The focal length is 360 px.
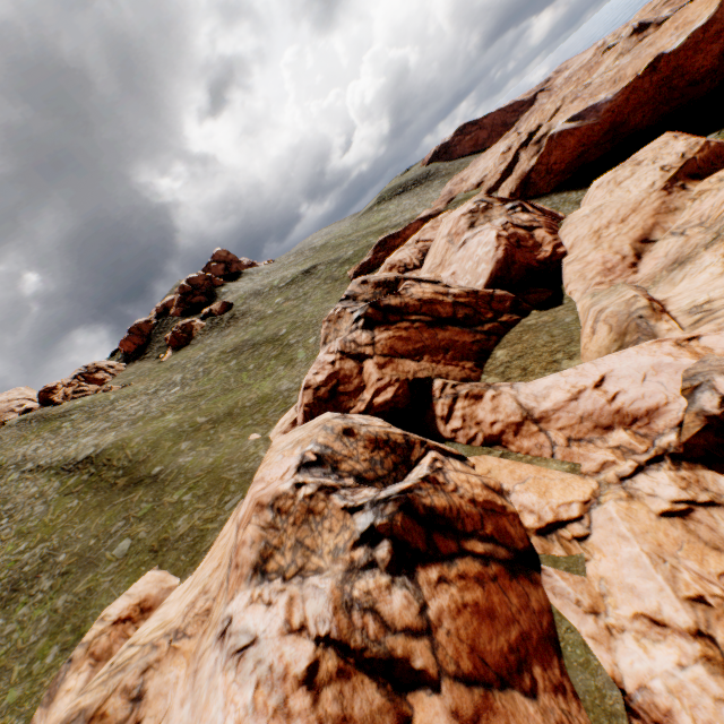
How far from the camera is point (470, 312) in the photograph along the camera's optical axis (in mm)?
24656

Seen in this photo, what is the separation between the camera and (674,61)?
3619 centimetres

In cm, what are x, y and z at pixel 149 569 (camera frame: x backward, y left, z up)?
(-2086, 1222, -1196)

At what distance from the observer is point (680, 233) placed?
21.0 metres

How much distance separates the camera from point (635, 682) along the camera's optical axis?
29.8ft

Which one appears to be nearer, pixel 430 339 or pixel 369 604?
pixel 369 604

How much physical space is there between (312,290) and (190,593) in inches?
1752

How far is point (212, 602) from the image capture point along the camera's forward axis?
44.7 ft

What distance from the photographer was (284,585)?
1030 cm

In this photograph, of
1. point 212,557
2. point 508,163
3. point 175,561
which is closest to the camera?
point 212,557

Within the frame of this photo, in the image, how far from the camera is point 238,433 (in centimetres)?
2934

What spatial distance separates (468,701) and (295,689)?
387cm

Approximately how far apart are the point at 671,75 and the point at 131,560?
6354cm

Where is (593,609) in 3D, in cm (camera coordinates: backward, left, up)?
(-1071, -684, -731)

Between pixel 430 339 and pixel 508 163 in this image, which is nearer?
pixel 430 339

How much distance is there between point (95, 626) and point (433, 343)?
22.0 meters

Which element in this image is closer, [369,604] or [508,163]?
[369,604]

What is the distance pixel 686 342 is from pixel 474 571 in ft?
39.5

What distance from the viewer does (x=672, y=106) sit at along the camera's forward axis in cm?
3953

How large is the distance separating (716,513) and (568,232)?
22719 mm

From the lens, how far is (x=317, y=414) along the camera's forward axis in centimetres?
2142

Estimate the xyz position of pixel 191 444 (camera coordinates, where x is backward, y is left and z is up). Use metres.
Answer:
(-30.22, 14.21, -6.85)

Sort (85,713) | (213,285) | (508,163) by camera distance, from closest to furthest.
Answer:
(85,713), (508,163), (213,285)
